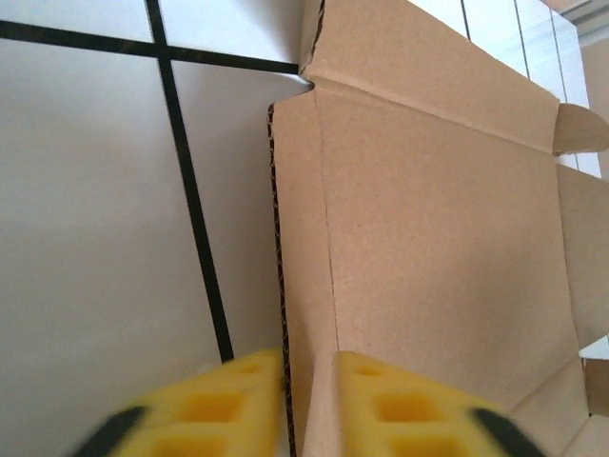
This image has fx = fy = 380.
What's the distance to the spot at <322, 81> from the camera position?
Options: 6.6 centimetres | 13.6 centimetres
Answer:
13.6 centimetres
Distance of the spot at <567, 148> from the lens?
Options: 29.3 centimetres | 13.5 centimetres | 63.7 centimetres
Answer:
29.3 centimetres
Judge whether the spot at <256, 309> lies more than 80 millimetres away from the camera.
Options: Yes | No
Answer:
Yes
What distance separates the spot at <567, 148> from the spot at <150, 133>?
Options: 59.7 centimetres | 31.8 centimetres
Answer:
31.8 centimetres
